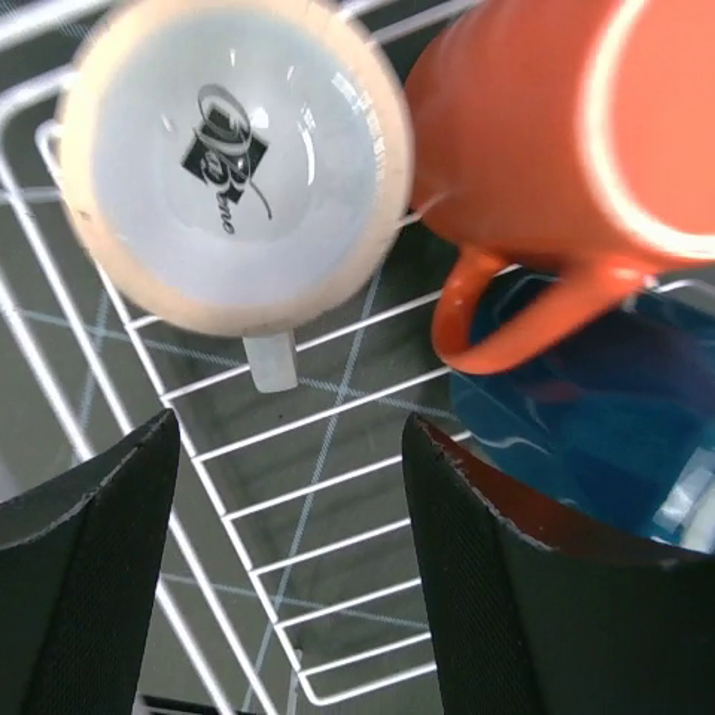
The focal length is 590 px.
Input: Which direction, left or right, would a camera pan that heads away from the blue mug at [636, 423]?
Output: Left.
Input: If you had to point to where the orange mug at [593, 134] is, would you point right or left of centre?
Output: Right.
